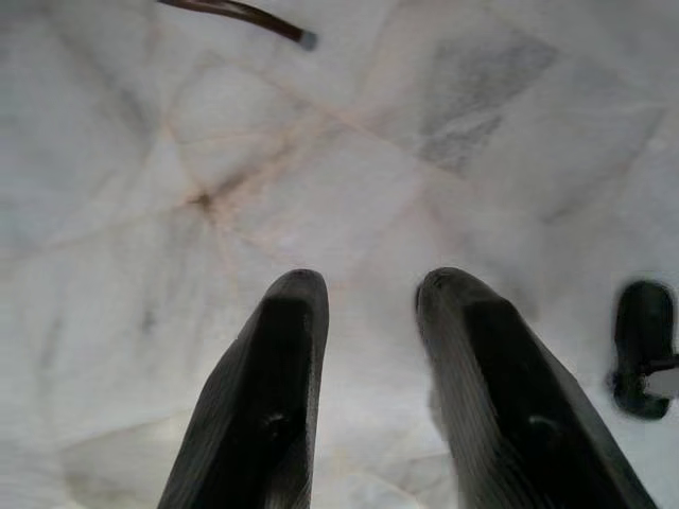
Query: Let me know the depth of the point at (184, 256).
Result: 72.3 centimetres
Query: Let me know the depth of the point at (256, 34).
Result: 73.2 centimetres
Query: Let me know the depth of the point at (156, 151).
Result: 78.2 centimetres
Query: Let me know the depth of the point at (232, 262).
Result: 70.3 centimetres
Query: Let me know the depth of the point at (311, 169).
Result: 69.3 centimetres
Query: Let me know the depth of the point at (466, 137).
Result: 67.0 centimetres
